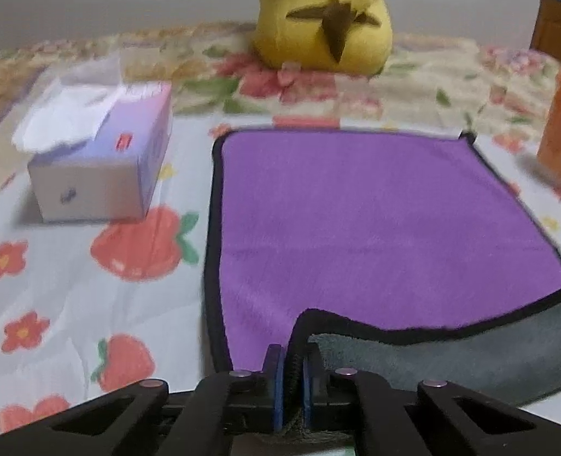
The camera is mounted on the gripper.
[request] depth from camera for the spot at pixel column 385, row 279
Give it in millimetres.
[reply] Approximately 264 mm.
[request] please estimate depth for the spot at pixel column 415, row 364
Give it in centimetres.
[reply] It's 18.7 cm away.
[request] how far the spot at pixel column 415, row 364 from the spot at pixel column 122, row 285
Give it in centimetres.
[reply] About 18.5 cm, straight-line.
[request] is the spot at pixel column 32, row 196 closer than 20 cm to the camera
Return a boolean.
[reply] false
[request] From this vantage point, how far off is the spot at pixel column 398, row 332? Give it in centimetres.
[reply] I'd say 20.5 cm.
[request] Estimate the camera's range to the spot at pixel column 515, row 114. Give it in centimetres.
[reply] It's about 62.2 cm away.
